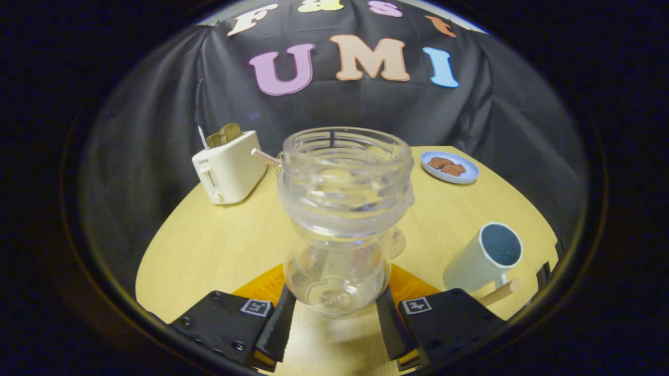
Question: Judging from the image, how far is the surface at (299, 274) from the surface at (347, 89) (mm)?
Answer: 731

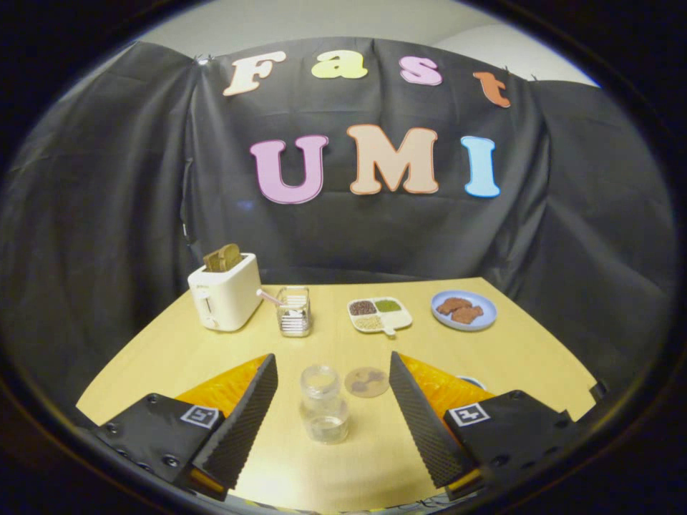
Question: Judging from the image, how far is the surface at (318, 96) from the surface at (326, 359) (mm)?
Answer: 974

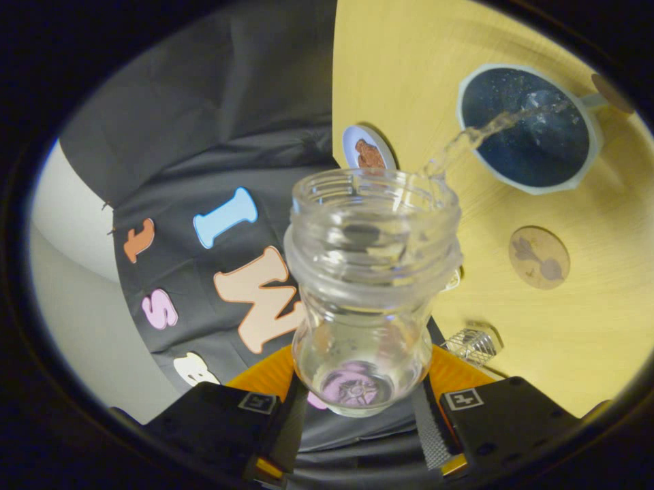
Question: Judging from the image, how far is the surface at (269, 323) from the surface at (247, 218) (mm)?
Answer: 441

